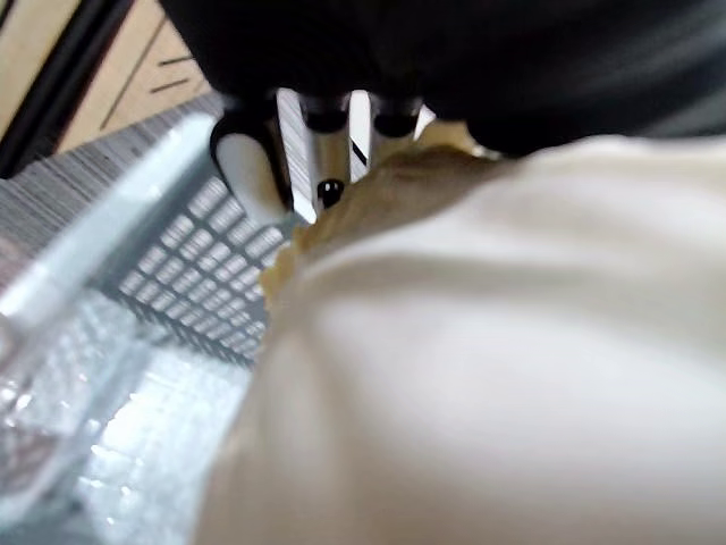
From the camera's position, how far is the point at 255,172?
86mm

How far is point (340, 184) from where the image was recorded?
0.366 ft

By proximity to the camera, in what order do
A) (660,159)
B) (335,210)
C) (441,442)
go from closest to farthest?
1. (441,442)
2. (660,159)
3. (335,210)

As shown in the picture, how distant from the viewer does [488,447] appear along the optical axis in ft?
0.140

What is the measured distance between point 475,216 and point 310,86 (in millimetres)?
44

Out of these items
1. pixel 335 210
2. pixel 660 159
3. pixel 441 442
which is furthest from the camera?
pixel 335 210

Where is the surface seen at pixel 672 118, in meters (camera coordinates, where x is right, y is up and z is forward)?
(0.062, 0.034, 0.071)

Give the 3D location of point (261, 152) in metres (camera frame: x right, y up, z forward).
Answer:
(-0.026, 0.031, 0.081)

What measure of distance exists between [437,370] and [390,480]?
1.5cm

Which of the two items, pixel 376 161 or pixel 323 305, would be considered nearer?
pixel 323 305

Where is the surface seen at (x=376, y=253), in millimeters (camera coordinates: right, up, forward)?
(1, 6, 68)

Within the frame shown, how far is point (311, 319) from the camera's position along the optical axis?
0.219ft

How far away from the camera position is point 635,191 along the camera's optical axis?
0.061 m

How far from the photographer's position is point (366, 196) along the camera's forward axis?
9.0 centimetres

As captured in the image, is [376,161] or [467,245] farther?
[376,161]

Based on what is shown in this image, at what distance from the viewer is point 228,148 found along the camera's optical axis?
79 mm

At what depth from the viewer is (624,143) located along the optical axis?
0.072 metres

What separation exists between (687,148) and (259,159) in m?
0.091

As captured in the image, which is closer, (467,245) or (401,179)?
(467,245)

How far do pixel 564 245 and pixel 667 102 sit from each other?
40mm

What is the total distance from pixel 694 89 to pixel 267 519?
107 millimetres

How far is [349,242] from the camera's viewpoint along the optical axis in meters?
0.075
